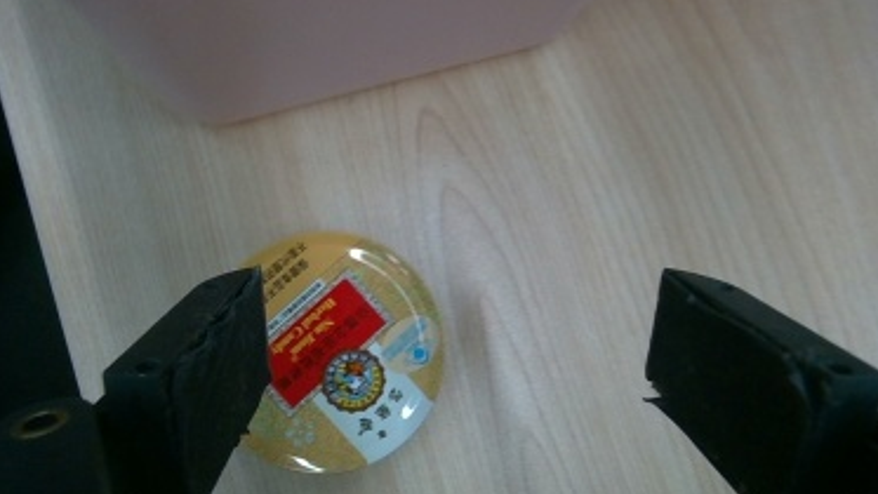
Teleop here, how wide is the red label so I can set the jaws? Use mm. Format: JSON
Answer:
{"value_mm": 15}
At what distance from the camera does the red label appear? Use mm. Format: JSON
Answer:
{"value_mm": 150}
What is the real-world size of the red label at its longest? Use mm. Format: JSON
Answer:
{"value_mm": 35}
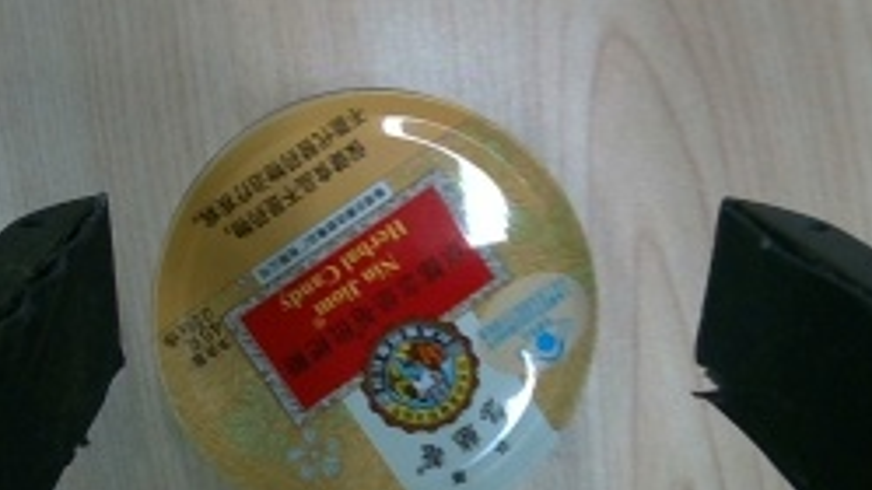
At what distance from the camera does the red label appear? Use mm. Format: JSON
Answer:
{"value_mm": 120}
